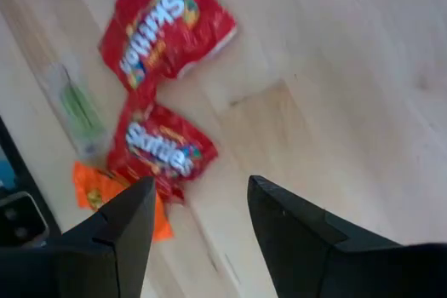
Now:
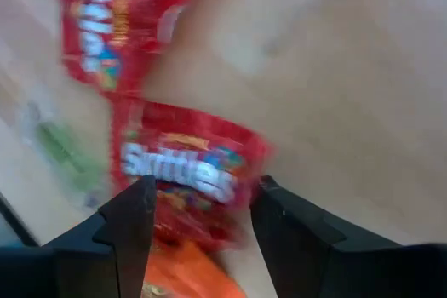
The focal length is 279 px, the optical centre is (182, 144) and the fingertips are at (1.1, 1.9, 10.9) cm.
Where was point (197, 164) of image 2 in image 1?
[175, 151]
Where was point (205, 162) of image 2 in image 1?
[180, 151]
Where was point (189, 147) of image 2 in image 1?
[173, 139]
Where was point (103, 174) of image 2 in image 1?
[107, 134]
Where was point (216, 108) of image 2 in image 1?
[195, 122]
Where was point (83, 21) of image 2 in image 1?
[131, 41]
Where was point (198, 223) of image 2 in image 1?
[165, 184]
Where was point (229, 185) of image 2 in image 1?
[189, 167]
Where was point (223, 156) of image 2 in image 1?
[192, 150]
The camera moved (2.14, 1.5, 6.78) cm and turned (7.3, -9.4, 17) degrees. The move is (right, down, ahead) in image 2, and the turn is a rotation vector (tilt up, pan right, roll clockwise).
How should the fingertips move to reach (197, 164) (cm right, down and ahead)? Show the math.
Match in image 1: (175, 151)
Lens distortion: small
With the camera's turn undone = (175, 151) rotated by (-7.3, 9.4, -17) degrees = (228, 182)
Parallax in x = 228 - 197 = 31 px
Pixels from centre = 228 - 182 = 46 px
Depth = (focal length * move right - pixels from centre * move ahead) / parallax = (279 * 2.14 - 46 * 6.78) / 31 = (597.06 - 311.88) / 31 = 285.18 / 31 = 9.2 cm
Right of the camera = (x - centre x) * depth / focal length = (197 - 182) * 9.2 / 279 = 0.5 cm
Down from the camera = (y - centre y) * depth / focal length = (164 - 144) * 9.2 / 279 = 0.7 cm
From the fingertips = (right, down, depth) - fingertips = (0.5, 0.7, 9.2) - (1.1, 1.9, 10.9) = (-0.6, -1.2, -1.7) cm
Between the fingers? maybe
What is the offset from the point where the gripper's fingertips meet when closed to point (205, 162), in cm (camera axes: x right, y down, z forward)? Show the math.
Match in image 1: (180, 151)
Lens distortion: small
With the camera's turn undone = (180, 151) rotated by (-7.3, 9.4, -17) degrees = (233, 180)
Parallax in x = 233 - 205 = 28 px
Pixels from centre = 233 - 182 = 51 px
Depth = (focal length * move right - pixels from centre * move ahead) / parallax = (279 * 2.14 - 51 * 6.78) / 28 = (597.06 - 345.78) / 28 = 251.28 / 28 = 9.0 cm
Right of the camera = (x - centre x) * depth / focal length = (205 - 182) * 9.0 / 279 = 0.7 cm
Down from the camera = (y - centre y) * depth / focal length = (162 - 144) * 9.0 / 279 = 0.6 cm
From the fingertips = (right, down, depth) - fingertips = (0.7, 0.6, 9.0) - (1.1, 1.9, 10.9) = (-0.4, -1.3, -1.9) cm
Between the fingers? no
